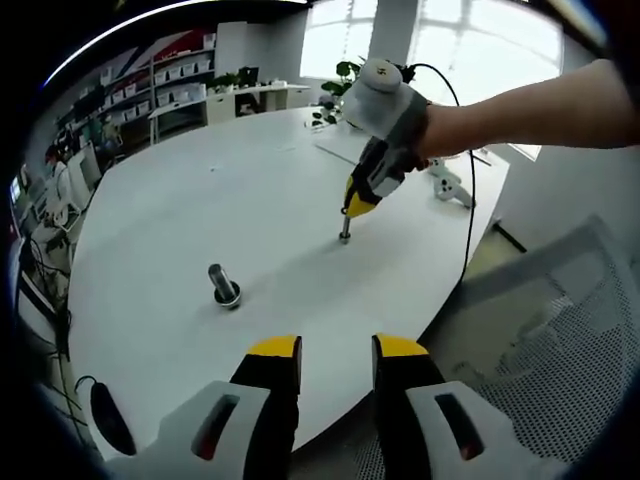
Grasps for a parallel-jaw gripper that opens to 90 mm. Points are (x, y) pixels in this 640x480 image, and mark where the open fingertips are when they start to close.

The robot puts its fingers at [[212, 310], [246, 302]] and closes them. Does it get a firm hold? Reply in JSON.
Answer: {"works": false, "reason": "misses"}

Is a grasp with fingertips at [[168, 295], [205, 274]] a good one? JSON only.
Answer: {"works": false, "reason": "misses"}

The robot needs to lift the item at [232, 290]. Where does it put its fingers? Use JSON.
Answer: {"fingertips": [[209, 294], [237, 278]]}

